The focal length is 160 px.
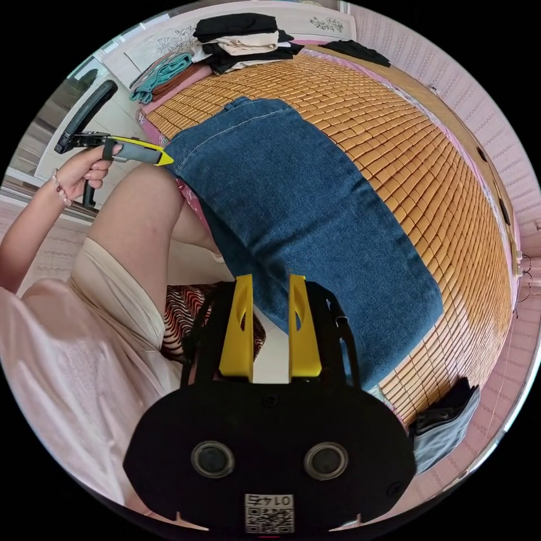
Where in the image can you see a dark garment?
(445,425)

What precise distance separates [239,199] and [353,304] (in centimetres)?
26.4

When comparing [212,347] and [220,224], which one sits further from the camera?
[220,224]

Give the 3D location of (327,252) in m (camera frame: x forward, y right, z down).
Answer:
(0.247, 0.090, -0.038)

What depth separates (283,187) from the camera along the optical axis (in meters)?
0.251

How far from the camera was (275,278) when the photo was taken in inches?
9.47

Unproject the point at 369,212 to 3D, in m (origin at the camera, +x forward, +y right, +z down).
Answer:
(0.237, 0.173, -0.112)

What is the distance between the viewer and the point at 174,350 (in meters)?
0.294

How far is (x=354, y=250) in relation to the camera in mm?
241

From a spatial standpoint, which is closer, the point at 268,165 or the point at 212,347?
the point at 212,347

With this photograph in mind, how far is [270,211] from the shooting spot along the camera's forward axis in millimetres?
254

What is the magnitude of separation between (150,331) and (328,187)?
43.3 centimetres

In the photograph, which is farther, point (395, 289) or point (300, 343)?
point (395, 289)

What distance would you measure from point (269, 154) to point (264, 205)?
0.112m

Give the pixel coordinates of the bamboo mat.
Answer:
[428, 163]

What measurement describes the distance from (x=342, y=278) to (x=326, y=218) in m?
0.103

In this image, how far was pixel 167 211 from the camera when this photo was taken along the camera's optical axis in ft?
1.061

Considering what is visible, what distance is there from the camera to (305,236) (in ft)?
0.822

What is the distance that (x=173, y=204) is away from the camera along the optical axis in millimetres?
347
